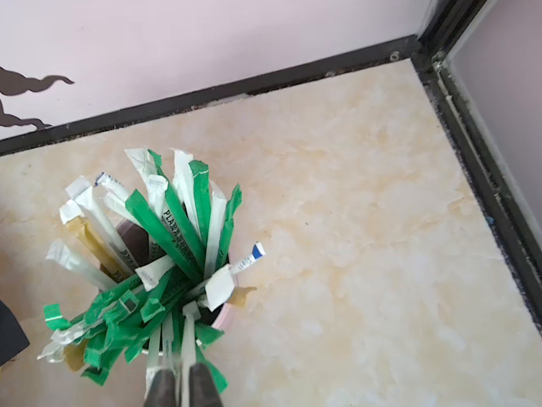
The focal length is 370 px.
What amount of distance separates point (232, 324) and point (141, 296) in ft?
0.64

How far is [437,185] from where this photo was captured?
0.47m

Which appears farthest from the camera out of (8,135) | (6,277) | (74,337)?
(8,135)

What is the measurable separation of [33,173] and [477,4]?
580 millimetres

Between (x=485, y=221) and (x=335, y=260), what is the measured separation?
0.16 m

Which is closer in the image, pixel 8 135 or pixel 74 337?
pixel 74 337

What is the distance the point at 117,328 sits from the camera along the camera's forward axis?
0.684 feet

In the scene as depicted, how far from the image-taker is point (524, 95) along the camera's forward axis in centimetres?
47.3

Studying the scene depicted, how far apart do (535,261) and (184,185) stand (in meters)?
0.43

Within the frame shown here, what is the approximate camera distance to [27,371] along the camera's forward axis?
1.216ft

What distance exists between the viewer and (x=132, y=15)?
38.2 cm

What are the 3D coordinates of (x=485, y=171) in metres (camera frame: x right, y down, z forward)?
(0.247, -0.039, 0.521)

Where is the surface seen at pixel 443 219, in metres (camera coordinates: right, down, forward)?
(0.176, 0.014, 0.455)

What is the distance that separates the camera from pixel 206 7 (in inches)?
16.12

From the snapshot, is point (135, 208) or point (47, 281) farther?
point (47, 281)

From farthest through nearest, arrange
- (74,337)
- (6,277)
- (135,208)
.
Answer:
(6,277) → (135,208) → (74,337)

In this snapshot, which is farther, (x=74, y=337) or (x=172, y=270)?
(x=172, y=270)

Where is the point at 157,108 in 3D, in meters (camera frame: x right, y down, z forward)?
(-0.162, -0.128, 0.493)

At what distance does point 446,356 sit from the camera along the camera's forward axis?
0.42 meters

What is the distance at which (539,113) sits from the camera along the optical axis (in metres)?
0.46

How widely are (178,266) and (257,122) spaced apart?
0.26m

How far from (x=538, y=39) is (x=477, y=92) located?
10.1cm

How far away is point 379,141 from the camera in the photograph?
47.9cm
